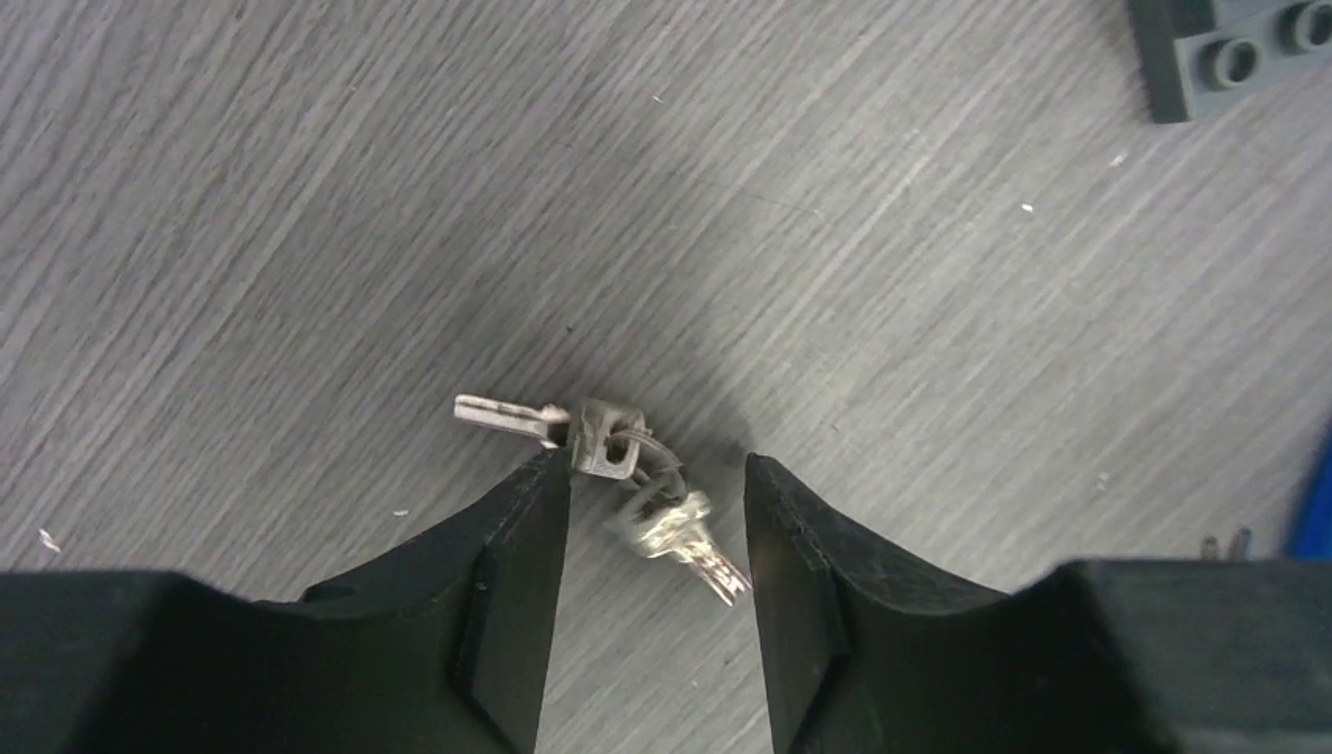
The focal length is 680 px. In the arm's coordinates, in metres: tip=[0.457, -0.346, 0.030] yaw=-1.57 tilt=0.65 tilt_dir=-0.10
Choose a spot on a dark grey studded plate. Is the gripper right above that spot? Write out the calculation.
Dark grey studded plate: at (1225, 55)
Spot straight below the gripper: (650, 456)
Offset right in the picture ≈ 0.111 m
Offset up in the picture ≈ 0.082 m
Picture right, in the arm's axes = (cos(yaw), sin(yaw)) = (cos(-1.57), sin(-1.57)) = (0.001, -1.000)
Picture up, in the arm's axes = (-sin(yaw), cos(yaw)) = (1.000, 0.001)
Move = offset right · picture right + offset up · picture up = 0.111 · (0.001, -1.000) + 0.082 · (1.000, 0.001) = (0.082, -0.111) m
New position = tip + move = (0.457, -0.346) + (0.082, -0.111) = (0.539, -0.457) m
Distance to move = √(0.082² + (-0.111)²) = 0.138 m
Lined up (within 0.02 m)? 0.138 ≥ 0.02, so no
